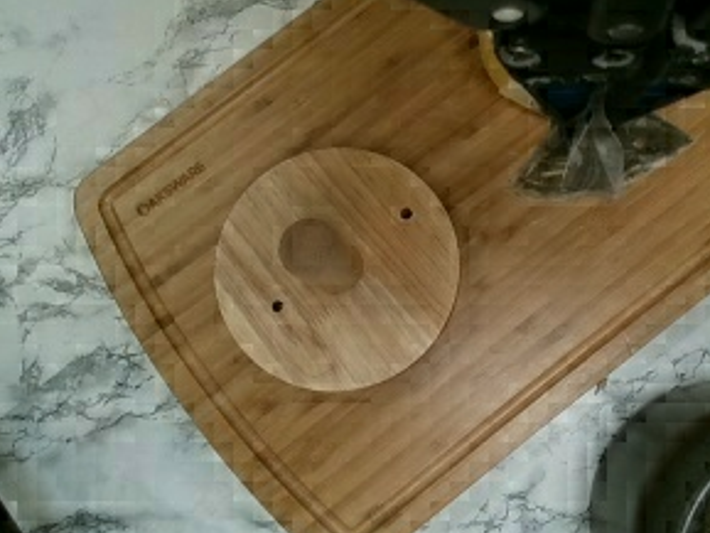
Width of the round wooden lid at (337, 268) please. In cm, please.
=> About 14cm across.
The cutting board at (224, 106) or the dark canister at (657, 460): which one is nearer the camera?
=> Closer: the dark canister
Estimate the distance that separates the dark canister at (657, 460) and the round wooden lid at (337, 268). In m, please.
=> It's about 0.18m.
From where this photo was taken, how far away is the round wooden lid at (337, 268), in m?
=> Approximately 0.38m.
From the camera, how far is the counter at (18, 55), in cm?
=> 52cm, roughly.
